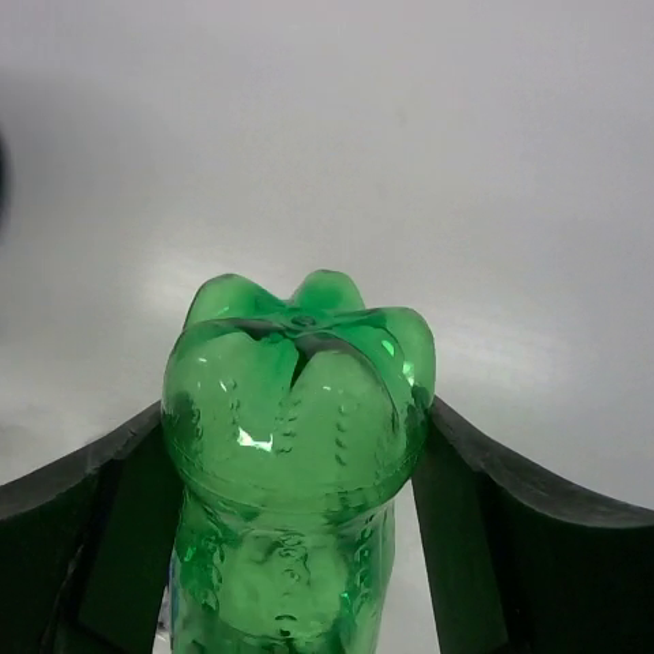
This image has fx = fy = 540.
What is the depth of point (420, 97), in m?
0.34
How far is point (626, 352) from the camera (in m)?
0.34
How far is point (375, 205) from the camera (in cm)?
34.4
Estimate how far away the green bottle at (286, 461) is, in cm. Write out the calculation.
Actual span ≈ 5.2 cm
Endpoints: (173, 461), (416, 461)
Span in pixels = 416 − 173 = 243 px
Distance = focal length × actual span ÷ span in pixels = 540 × 5.2 ÷ 243 = 11.6 cm
